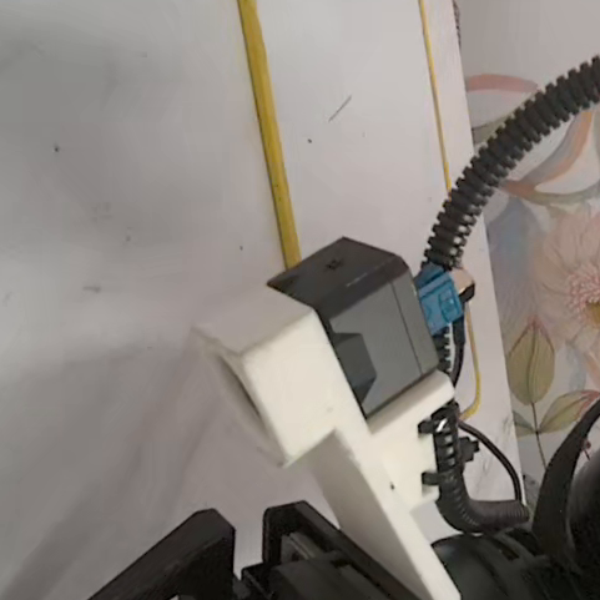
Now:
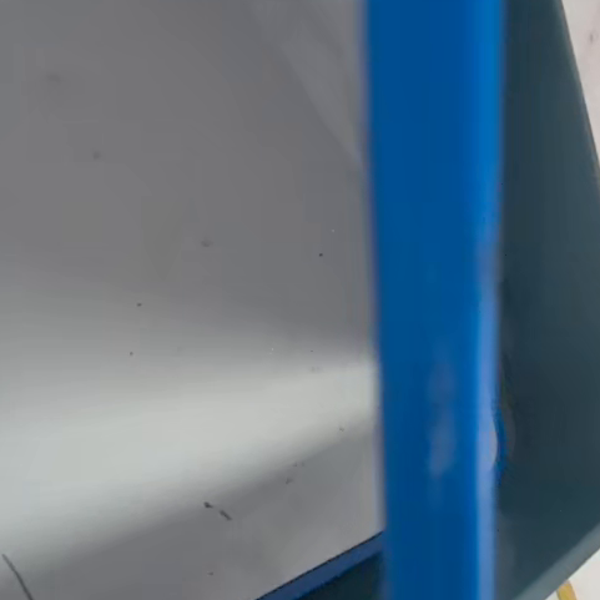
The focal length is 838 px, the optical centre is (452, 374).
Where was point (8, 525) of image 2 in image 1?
out of view
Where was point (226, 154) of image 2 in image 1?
out of view
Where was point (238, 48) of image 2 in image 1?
out of view
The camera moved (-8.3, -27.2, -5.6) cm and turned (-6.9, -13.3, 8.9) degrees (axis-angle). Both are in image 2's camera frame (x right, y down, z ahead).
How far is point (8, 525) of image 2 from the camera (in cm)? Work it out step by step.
Match in image 1: out of view, so can't triangulate
Depth ≈ 19.7 cm
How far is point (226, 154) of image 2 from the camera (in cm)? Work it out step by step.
Match in image 1: out of view, so can't triangulate
Depth ≈ 27.0 cm
